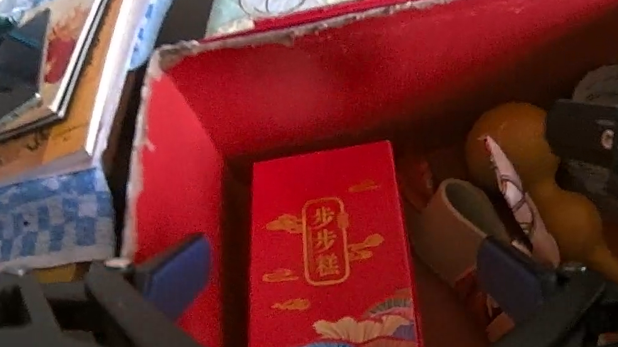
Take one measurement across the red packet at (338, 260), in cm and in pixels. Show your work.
Physical size: about 8.0 cm
Opposite edges: (250, 272), (409, 251)
Apparent size = sqrt((409 - 250)^2 + (272 - 251)^2) = 160 px
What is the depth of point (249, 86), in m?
0.227
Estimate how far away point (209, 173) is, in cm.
24.5
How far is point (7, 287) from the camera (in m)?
0.072
